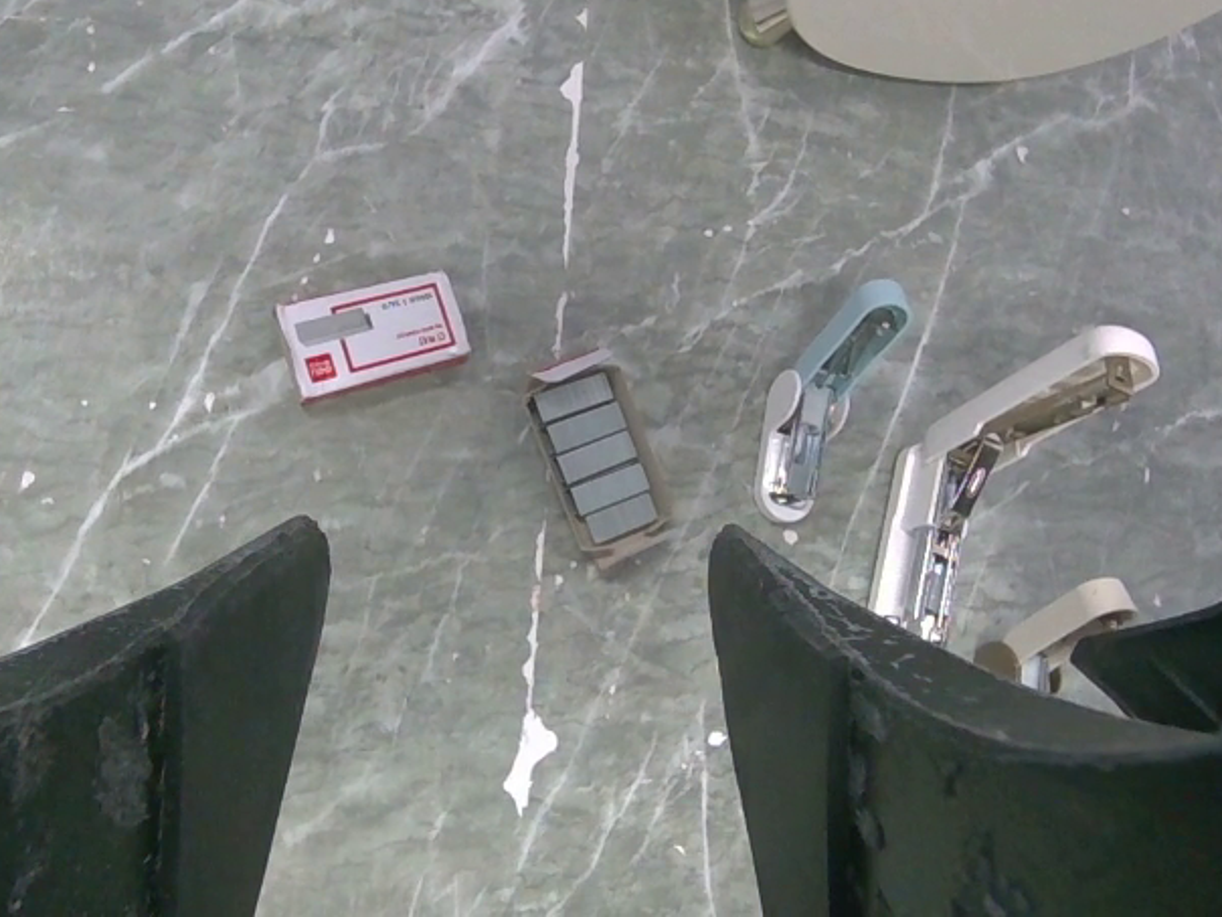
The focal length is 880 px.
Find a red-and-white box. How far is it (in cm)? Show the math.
Pixel: (373, 337)
Endpoints: (290, 354), (458, 309)
Size in pixels = √((458 − 290)² + (354 − 309)²) = 174 px
Real size ≈ 6.7 cm
Distance = focal length × real size / size in pixels = 880 × 6.7 / 174 = 33.9 cm
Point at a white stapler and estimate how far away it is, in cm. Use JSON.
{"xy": [911, 521], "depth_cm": 39.9}
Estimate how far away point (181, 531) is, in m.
0.32
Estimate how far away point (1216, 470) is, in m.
0.49
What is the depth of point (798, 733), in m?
0.10
